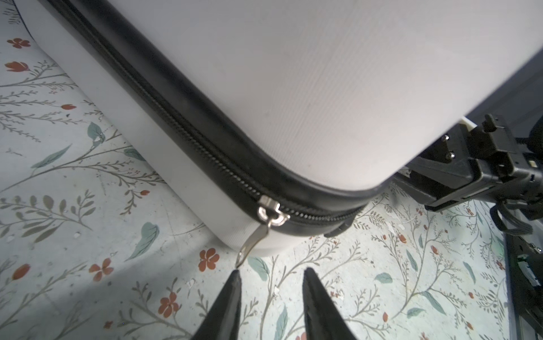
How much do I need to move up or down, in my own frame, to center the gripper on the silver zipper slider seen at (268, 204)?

Up 4 centimetres.

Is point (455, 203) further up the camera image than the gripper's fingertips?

Yes.

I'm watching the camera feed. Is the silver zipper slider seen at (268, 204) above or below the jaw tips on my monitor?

Above.

